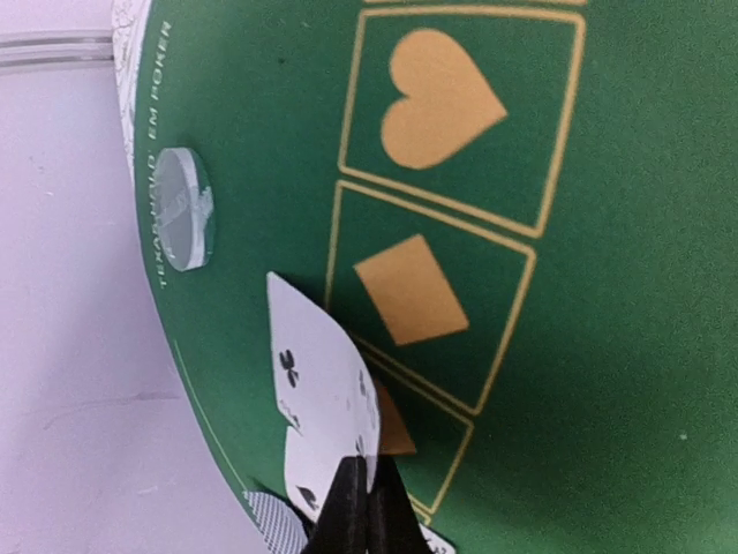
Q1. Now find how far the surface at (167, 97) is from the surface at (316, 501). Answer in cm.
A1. Approximately 20.9 centimeters

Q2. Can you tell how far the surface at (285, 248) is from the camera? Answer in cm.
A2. Approximately 12.6 centimeters

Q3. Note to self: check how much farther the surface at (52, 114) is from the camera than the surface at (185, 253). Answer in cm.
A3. Approximately 10.5 centimeters

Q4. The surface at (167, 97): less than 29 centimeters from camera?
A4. Yes

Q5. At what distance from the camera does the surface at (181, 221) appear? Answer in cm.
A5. Approximately 16.5 centimeters

